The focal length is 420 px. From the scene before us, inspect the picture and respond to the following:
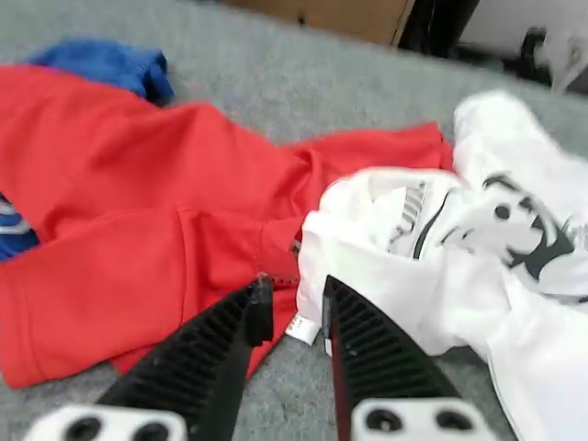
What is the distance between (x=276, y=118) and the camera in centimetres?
33.5

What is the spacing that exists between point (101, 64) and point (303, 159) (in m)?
0.167

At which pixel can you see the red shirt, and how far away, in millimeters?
(138,229), 225 millimeters

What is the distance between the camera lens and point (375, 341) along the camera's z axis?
100 mm

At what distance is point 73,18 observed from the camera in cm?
37.7

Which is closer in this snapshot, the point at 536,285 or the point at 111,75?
the point at 536,285

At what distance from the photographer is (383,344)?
99 mm

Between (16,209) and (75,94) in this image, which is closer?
(16,209)

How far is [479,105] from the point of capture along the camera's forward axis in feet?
1.083

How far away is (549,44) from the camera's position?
1.360 meters

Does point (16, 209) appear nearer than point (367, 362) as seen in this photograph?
No

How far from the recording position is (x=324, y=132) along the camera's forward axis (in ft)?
1.087

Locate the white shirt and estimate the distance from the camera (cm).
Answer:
[412,265], 21.3 cm

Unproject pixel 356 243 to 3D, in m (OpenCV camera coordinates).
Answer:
(0.036, 0.014, 0.213)

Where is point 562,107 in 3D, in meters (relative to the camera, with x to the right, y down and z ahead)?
(0.255, -0.100, 0.384)

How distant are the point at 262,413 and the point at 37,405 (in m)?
0.112

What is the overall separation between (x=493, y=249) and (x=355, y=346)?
0.645 feet

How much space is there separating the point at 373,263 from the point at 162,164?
14.3 cm

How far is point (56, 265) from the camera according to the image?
8.52 inches
